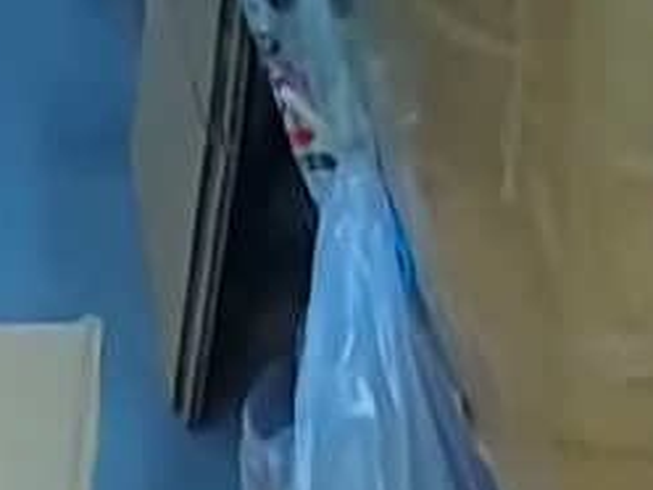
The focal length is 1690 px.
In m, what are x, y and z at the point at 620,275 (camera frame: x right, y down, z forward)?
(0.091, 0.009, 0.518)

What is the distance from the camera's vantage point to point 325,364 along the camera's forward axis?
25.86 inches

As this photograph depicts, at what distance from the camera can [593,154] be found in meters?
0.503

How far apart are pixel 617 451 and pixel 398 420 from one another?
122 millimetres

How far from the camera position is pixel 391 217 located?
0.656 meters

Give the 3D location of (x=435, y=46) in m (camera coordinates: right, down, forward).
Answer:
(0.040, -0.072, 0.613)

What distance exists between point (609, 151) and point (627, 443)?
0.344ft

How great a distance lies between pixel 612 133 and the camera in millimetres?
496

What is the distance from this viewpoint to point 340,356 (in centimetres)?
65.8

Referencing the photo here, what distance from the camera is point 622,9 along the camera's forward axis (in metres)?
0.486

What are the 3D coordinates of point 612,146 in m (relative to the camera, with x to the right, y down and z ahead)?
(0.085, -0.030, 0.499)

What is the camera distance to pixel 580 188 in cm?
51.3

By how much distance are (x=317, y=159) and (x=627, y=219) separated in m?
0.226

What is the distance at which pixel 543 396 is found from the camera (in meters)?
0.560

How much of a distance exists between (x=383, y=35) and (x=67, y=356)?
18.83 inches

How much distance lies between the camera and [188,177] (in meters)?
1.536
